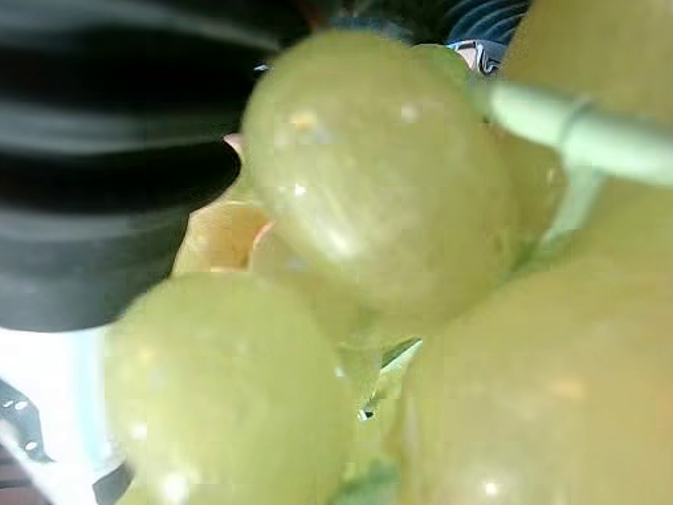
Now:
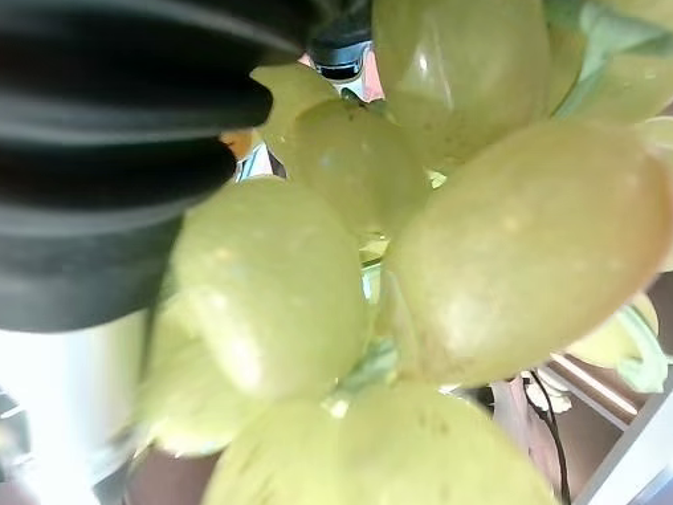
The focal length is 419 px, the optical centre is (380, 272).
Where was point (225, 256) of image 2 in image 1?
moved
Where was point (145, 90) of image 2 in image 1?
on the gripper
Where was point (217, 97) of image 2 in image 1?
on the gripper
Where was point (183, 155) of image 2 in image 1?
on the gripper
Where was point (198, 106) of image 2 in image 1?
on the gripper
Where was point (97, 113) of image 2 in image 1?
on the gripper
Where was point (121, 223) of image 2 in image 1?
on the gripper
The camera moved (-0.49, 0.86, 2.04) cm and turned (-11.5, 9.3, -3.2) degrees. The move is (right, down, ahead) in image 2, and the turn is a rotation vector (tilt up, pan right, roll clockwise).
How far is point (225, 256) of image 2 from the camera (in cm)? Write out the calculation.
In image 1: it moved, so can't triangulate
Estimated depth ≈ 7.1 cm
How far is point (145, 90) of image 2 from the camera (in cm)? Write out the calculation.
In image 1: it moves with the camera, so can't triangulate
Estimated depth ≈ 5.5 cm
